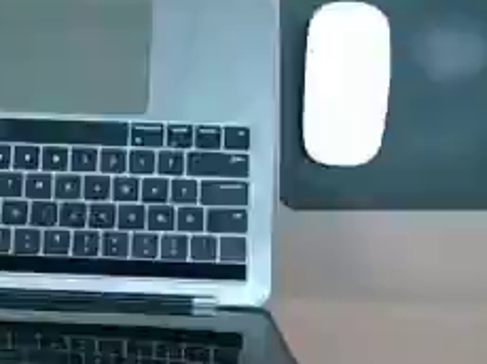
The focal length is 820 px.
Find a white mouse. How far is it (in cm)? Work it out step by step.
Position in the image: (346, 83)
Edges: (341, 166), (352, 0)
Span in the image = √((352 − 341)² + (166 − 0)²) = 166 px
Actual span ≈ 11.4 cm
Depth = focal length × actual span / span in the image = 820 × 11.4 / 166 = 56.3 cm
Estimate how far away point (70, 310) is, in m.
0.512
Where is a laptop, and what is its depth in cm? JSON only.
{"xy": [41, 178], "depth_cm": 53.3}
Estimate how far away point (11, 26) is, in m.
0.549
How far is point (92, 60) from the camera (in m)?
0.545
